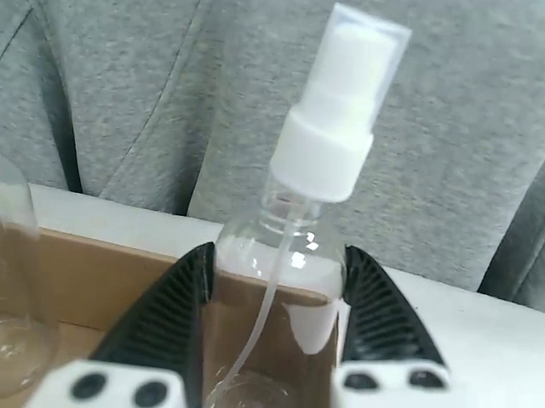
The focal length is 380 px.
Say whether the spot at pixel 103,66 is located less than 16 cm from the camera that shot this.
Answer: nope
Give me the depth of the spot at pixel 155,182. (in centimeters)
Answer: around 28.2 cm
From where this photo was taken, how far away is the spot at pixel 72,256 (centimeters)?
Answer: around 15.9 cm
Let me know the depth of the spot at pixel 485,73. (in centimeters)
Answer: around 18.3 cm
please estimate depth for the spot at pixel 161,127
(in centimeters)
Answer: around 25.4 cm
